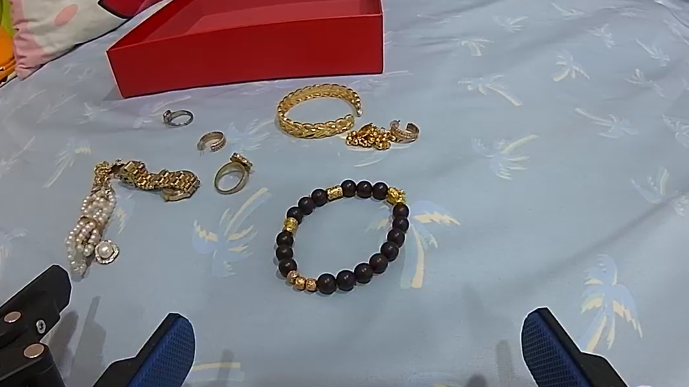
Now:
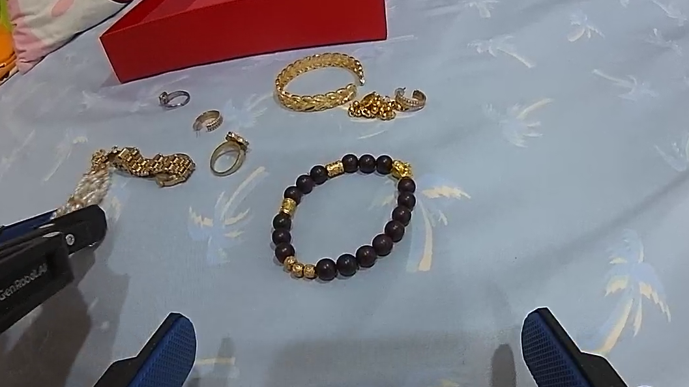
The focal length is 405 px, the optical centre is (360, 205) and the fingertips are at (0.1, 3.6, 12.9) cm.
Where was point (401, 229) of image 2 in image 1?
[395, 250]
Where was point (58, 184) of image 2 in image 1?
[61, 193]
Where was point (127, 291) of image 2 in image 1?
[131, 298]
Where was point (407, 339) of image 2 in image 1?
[401, 347]
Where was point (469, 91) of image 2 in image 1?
[460, 125]
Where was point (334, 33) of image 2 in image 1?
[332, 64]
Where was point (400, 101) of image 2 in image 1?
[395, 133]
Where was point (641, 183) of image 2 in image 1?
[618, 213]
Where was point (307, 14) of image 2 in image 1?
[310, 44]
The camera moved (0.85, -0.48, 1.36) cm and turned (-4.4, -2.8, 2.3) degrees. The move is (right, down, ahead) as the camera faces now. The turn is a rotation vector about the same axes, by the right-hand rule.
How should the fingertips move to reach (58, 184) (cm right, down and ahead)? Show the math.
Same point in image 1: (61, 193)
Lens distortion: too large to triangulate
Depth by eye ~ 22.1 cm
Right of the camera ~ -20.7 cm
Down from the camera ~ -1.4 cm
From the fingertips = (right, down, depth) - fingertips = (-20.7, -1.4, 22.1) - (0.1, 3.6, 12.9) = (-20.8, -5.0, 9.2) cm
Between the fingers? no
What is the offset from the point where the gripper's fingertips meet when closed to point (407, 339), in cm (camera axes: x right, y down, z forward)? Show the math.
Same point in image 1: (401, 347)
Lens distortion: small
Without the rotation = (401, 347) rotated by (4.4, 2.8, -2.3) degrees = (425, 312)
Disparity in y = 312 - 339 = -27 px
Pixels from centre = 312 - 205 = 107 px
Depth = (focal length * move down - pixels from centre * move ahead) / disparity = (405 * (-0.48) - 107 * 1.36) / (-27) = (-194.4 - 145.52) / (-27) = -339.92 / (-27) = 12.6 cm
Right of the camera = (x - centre x) * depth / focal length = (407 - 360) * 12.6 / 405 = 1.5 cm
Down from the camera = (y - centre y) * depth / focal length = (339 - 205) * 12.6 / 405 = 4.2 cm
From the fingertips = (right, down, depth) - fingertips = (1.5, 4.2, 12.6) - (0.1, 3.6, 12.9) = (1.4, 0.6, -0.3) cm
Between the fingers? yes
